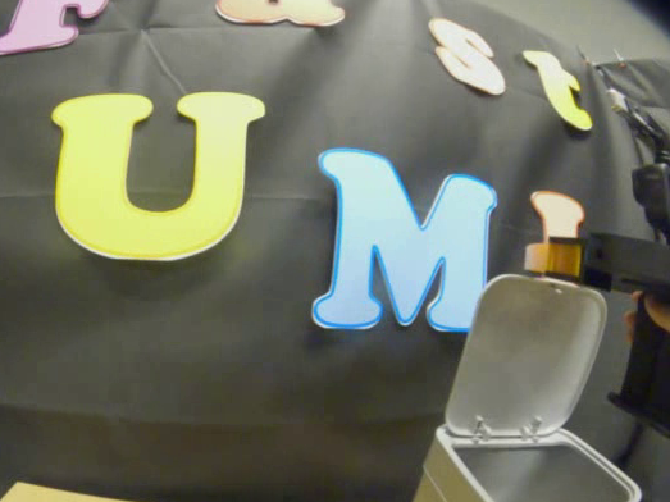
<question>For this image, determine the depth of the surface at (78, 493). Answer in a sentence.</question>
<answer>Relative to the camera, the surface at (78, 493) sits at a depth of 48.1 centimetres.</answer>
<question>Please report the distance between the lens and the surface at (300, 286). Answer in a sentence.</question>
<answer>Along the camera's viewing axis, the surface at (300, 286) is 62.7 centimetres out.</answer>
<question>Estimate, in the real 3D scene, the distance from the surface at (251, 258) to the surface at (300, 286). Answer in a sentence.</question>
<answer>The Euclidean distance from the surface at (251, 258) to the surface at (300, 286) measures 8.9 centimetres.</answer>
<question>What is the direct line distance between the surface at (18, 232) and the surface at (360, 142)? Answer in a sentence.</question>
<answer>The surface at (18, 232) and the surface at (360, 142) are 58.4 centimetres apart.</answer>
